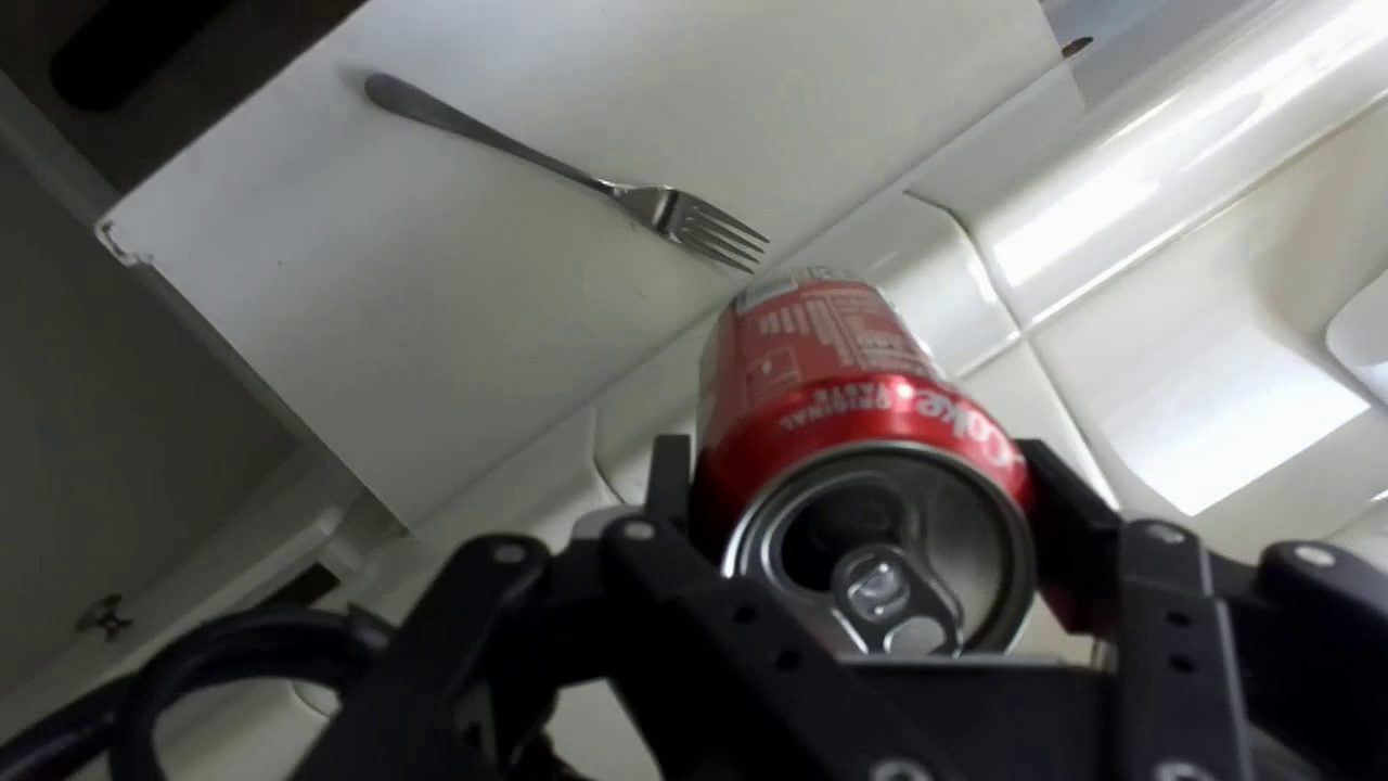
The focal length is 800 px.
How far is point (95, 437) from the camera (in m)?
0.855
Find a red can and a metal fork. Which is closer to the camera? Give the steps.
Red can: at (860, 473), depth ≈ 12.9 cm
Metal fork: at (691, 223), depth ≈ 35.3 cm
Depths: 12.9 < 35.3
Closer: red can
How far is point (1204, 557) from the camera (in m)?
0.117
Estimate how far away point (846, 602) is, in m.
0.133
